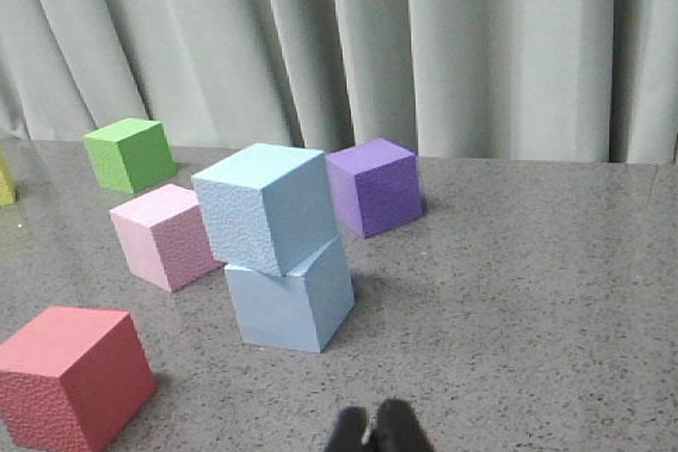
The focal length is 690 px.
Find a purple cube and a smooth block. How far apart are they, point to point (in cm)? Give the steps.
Purple cube: pixel (375, 185), depth ≈ 57.1 cm
Smooth block: pixel (291, 302), depth ≈ 43.9 cm
Offset across the image ≈ 10.5 cm
Depth offset = 57.1 − 43.9 = 13.2 cm
Straight-line distance = √(offset across the image² + depth offset²) = √(10.5² + 13.2²) = 16.9 cm
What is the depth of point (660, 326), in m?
0.432
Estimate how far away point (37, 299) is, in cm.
57.2
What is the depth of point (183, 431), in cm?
40.7
